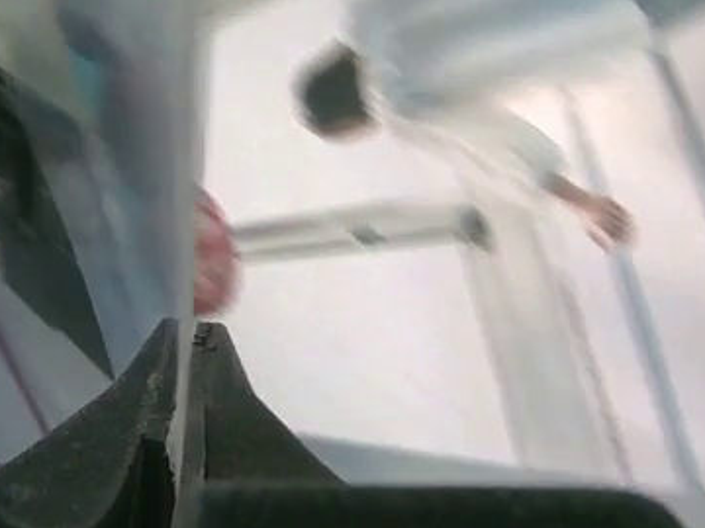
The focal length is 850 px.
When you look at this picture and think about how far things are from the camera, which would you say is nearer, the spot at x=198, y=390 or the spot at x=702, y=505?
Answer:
the spot at x=198, y=390
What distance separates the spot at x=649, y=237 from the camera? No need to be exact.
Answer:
approximately 7 inches
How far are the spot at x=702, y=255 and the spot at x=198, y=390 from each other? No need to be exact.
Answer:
approximately 5 inches
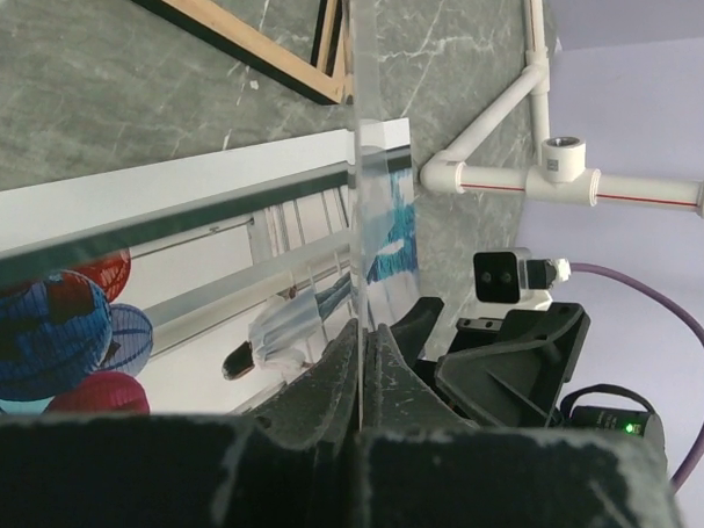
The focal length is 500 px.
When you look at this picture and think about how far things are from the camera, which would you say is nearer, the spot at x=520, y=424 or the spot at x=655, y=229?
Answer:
the spot at x=520, y=424
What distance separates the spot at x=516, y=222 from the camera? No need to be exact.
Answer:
approximately 32 inches
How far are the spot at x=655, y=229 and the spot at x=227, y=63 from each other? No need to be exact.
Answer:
approximately 27 inches
